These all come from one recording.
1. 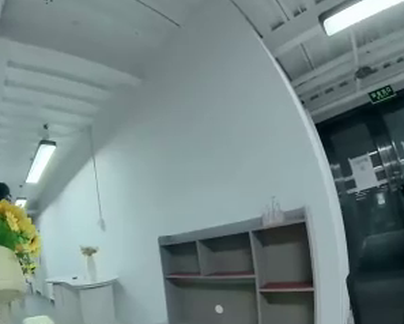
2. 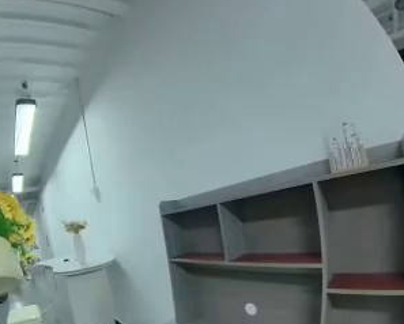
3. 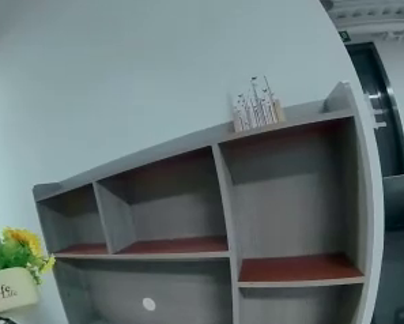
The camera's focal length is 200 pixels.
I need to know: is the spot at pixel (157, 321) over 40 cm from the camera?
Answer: yes
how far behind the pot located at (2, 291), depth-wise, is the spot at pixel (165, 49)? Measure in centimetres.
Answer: 40.6 cm
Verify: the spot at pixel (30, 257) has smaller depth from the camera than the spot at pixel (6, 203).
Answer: yes
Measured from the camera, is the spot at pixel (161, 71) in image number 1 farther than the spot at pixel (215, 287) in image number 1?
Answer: yes
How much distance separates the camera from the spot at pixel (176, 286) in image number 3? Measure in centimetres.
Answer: 51.5 cm
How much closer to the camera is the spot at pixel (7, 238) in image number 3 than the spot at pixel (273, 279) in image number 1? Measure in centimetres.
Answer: 48.2 cm
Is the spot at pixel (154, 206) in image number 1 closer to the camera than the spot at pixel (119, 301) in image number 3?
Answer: no
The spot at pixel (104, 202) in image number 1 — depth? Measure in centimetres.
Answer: 132.4 cm
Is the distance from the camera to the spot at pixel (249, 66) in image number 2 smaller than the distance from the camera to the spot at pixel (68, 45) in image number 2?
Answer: yes
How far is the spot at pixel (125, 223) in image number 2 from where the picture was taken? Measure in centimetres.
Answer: 128.8 cm
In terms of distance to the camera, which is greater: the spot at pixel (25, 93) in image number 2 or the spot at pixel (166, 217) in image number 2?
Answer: the spot at pixel (25, 93) in image number 2
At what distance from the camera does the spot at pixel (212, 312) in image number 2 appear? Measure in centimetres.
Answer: 80.1 cm
